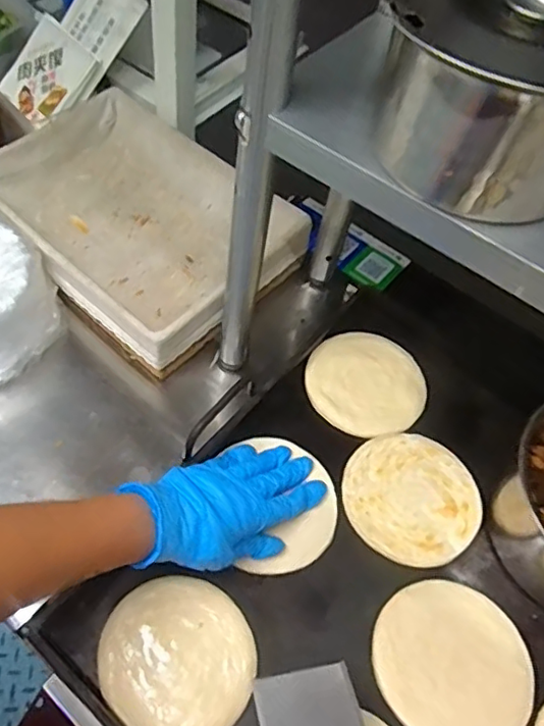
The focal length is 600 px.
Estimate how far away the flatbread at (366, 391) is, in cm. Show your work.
Edges: (304, 385), (426, 385)
True size ≈ 12.8 cm
Apparent size = 426 − 304 = 122 px
Depth = focal length × true size ÷ apparent size = 600 × 12.8 ÷ 122 = 63.0 cm
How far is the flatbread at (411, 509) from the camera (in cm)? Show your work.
Edges: (341, 500), (482, 501)
True size ≈ 13.2 cm
Apparent size = √((482 − 341)² + (501 − 500)²) = 141 px
Depth = focal length × true size ÷ apparent size = 600 × 13.2 ÷ 141 = 56.2 cm
